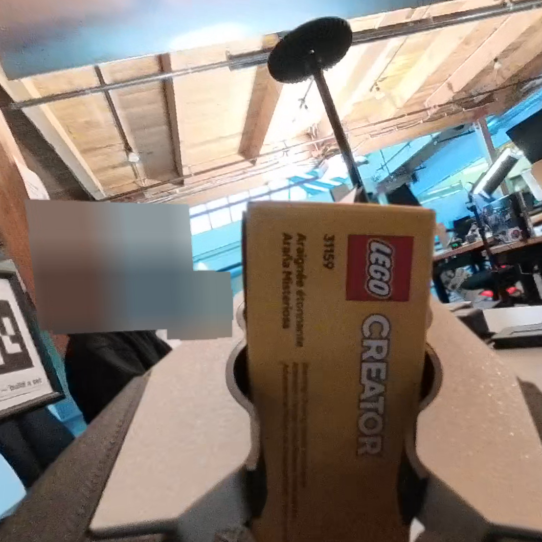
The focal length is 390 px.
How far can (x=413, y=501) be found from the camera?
0.07m

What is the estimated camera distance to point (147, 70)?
436.5 cm

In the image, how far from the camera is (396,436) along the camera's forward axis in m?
0.09

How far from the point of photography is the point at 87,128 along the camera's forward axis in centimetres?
503.7

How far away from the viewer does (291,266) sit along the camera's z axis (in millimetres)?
88

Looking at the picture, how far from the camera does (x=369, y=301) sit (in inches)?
3.40

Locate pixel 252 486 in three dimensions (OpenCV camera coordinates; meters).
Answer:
(-0.003, 0.040, 0.069)

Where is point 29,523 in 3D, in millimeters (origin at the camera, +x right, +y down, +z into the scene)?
(-37, 40, 64)

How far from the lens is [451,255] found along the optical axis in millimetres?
2607

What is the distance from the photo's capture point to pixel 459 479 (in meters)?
0.06

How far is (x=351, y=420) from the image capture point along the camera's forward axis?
0.09 metres

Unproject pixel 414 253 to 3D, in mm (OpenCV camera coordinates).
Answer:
(33, -4, 85)
